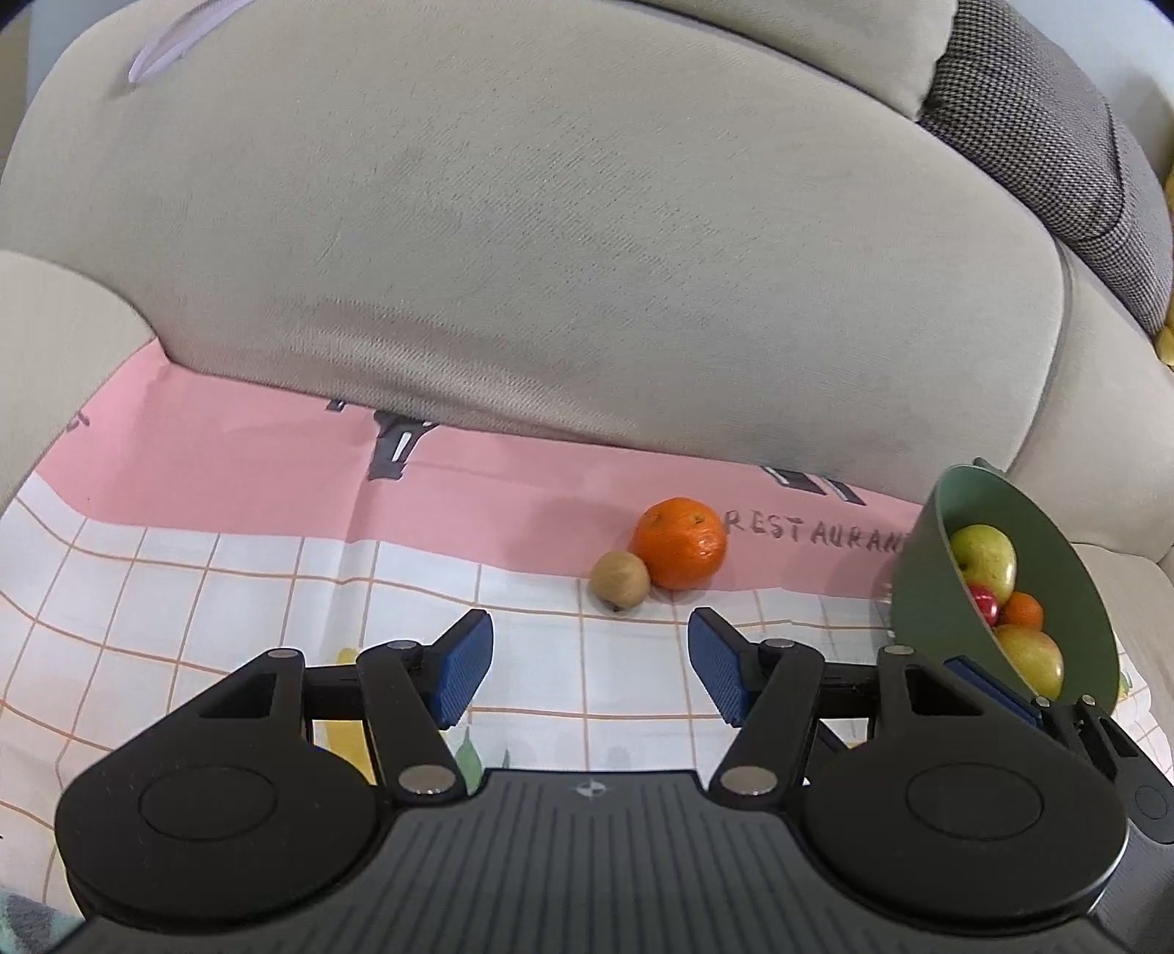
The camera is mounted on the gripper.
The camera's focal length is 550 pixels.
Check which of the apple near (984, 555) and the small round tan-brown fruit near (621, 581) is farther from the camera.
apple

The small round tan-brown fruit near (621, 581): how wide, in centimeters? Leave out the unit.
2.8

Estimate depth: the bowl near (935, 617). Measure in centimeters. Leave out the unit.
24.0

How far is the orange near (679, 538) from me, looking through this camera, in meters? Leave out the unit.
0.259

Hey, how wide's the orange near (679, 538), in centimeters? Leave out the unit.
4.3

